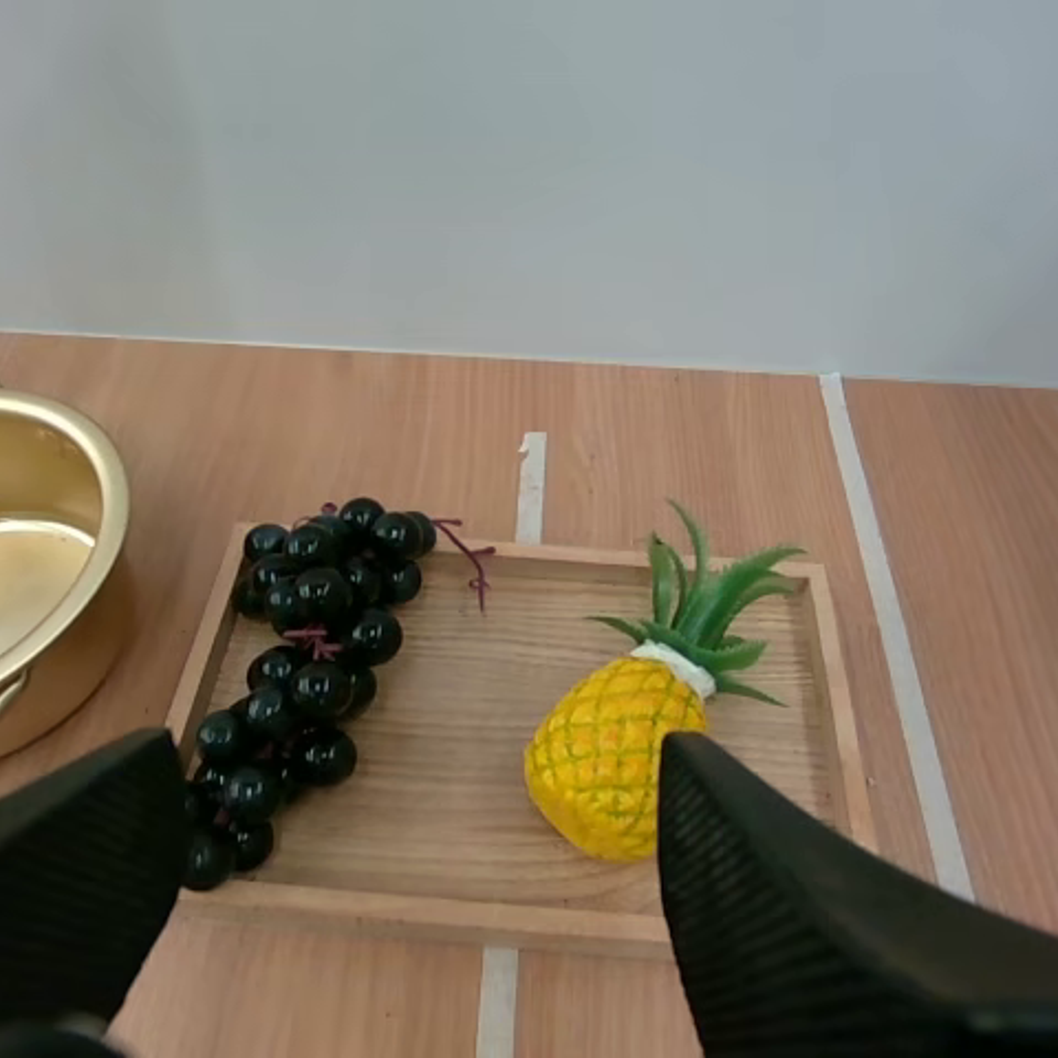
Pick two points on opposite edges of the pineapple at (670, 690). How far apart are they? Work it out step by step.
Real span ≈ 11.5 cm
Opposite edges: (588, 853), (736, 562)
Span in the image = √((736 − 588)² + (853 − 562)²) = 326 px
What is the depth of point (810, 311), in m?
0.452
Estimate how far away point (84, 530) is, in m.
0.393
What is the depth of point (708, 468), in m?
0.439
